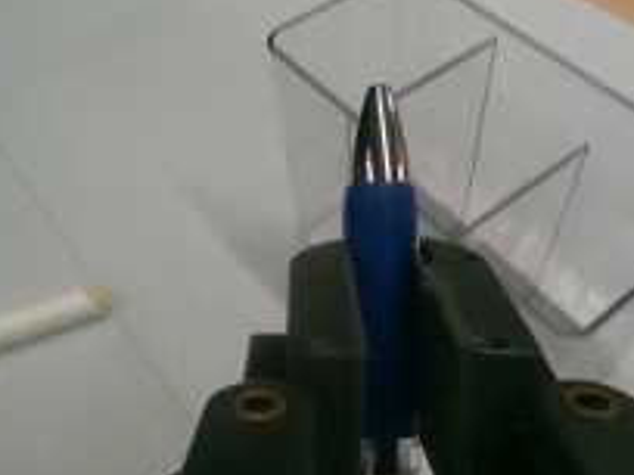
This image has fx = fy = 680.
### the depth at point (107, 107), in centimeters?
34.7 cm.

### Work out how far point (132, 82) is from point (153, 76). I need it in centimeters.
1.2 cm.

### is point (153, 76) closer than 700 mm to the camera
Yes.

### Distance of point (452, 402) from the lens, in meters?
0.079 m.

